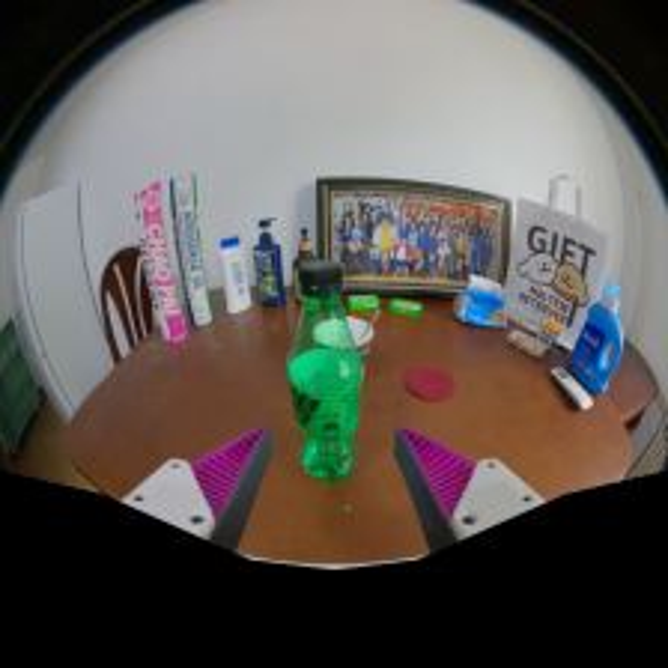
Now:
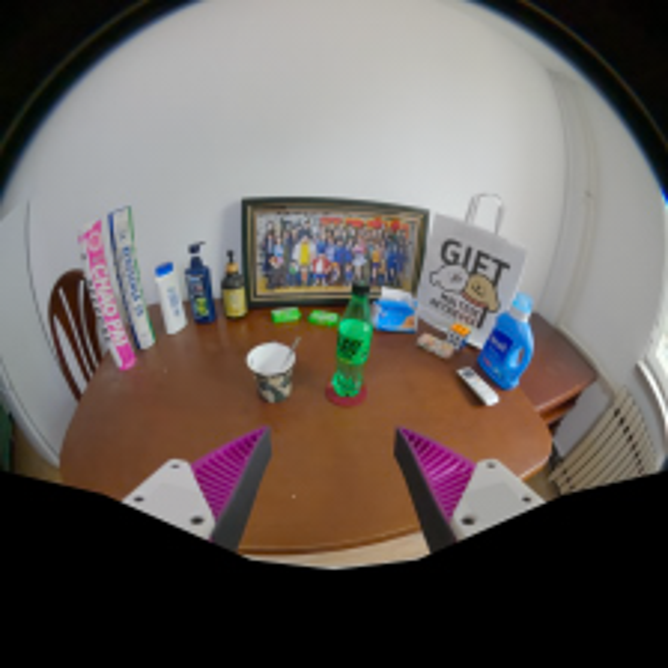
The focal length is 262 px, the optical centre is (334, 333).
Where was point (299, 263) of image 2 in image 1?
[379, 249]
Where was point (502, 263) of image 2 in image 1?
[588, 250]
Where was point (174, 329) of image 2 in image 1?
[236, 308]
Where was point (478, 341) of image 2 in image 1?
[567, 341]
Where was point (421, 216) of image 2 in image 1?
[504, 205]
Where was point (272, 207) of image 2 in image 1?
[350, 188]
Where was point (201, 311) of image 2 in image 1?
[268, 292]
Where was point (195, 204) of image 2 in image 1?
[266, 185]
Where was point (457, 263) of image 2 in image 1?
[545, 252]
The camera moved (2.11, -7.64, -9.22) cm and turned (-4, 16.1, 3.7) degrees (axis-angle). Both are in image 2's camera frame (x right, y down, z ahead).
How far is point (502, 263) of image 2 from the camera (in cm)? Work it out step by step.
Same point in image 1: (588, 250)
Lens distortion: too large to triangulate
Estimated depth ~ 58.8 cm
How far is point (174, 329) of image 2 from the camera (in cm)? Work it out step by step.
Same point in image 1: (236, 308)
Lens distortion: too large to triangulate
Estimated depth ~ 67.5 cm
